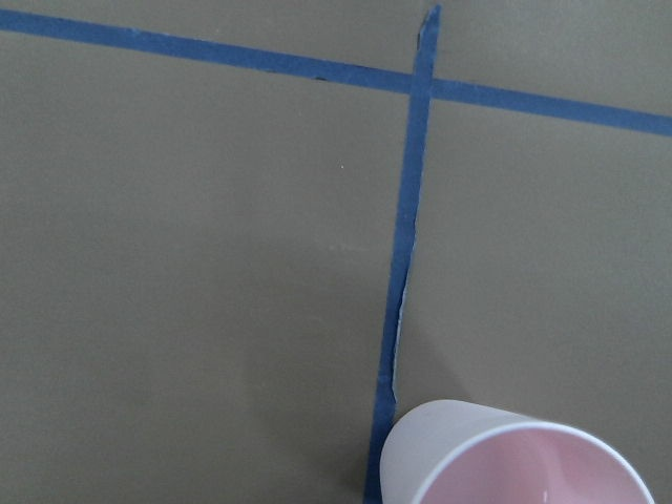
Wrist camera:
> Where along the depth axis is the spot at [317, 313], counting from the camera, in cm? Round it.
22 cm
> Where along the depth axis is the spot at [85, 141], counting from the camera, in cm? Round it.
22 cm
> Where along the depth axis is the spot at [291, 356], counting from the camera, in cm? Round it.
22 cm
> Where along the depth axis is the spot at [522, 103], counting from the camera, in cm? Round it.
24 cm
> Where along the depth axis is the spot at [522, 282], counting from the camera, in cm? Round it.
23 cm
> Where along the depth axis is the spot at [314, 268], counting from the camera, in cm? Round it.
22 cm
